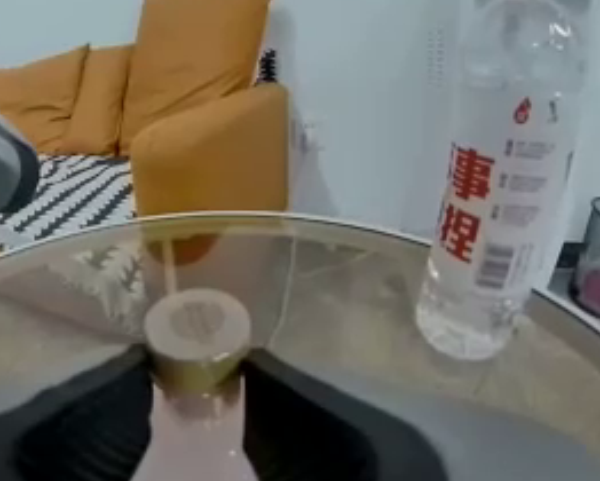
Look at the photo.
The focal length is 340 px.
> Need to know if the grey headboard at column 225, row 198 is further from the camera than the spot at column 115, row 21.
This image doesn't seem to have a grey headboard in it.
> From where this photo was taken, how far away is the spot at column 438, row 44?
approximately 69.8 cm
> Point to the orange sofa.
column 184, row 117
